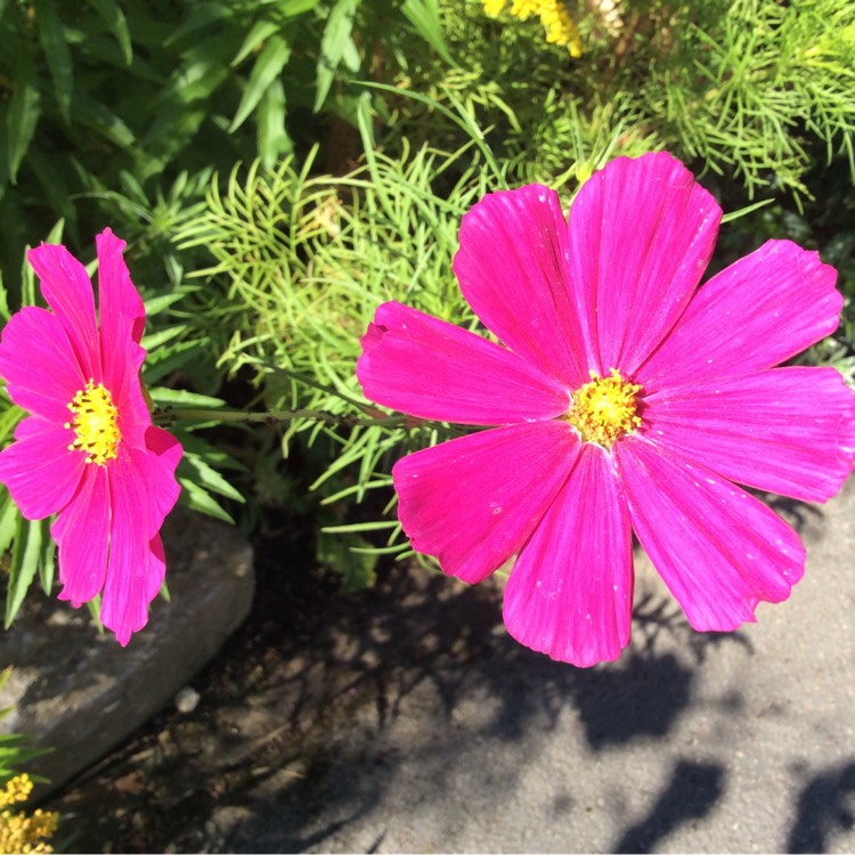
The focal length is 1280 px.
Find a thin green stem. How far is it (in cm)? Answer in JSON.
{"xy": [271, 416], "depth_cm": 20.0}
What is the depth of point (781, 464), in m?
0.207
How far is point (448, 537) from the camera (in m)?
0.197
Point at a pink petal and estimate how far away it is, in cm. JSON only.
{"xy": [576, 570], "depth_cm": 20.4}
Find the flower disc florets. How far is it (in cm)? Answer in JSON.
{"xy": [95, 423], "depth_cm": 22.1}
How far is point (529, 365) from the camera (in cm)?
21.2
